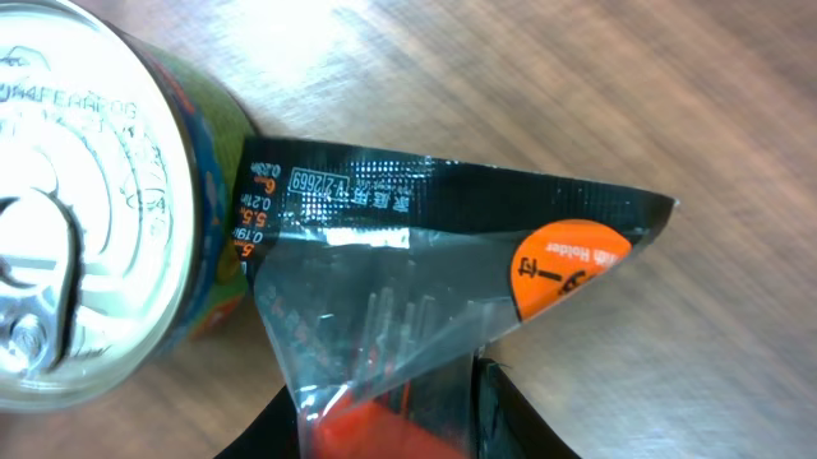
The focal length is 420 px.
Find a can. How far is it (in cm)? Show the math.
Pixel: (125, 129)
Edges: (126, 35), (126, 378)
Span in the image = 378 − 35 = 343 px
Actual span ≈ 5.7 cm
Distance = focal length × actual span / span in the image = 420 × 5.7 / 343 = 7.0 cm
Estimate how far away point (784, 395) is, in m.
0.091
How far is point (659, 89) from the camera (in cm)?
8.8
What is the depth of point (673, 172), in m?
0.089
